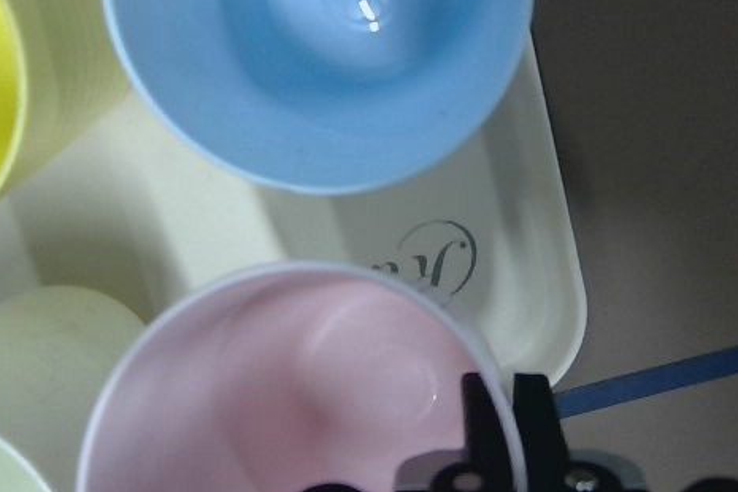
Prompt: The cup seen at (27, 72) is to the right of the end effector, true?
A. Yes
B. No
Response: B

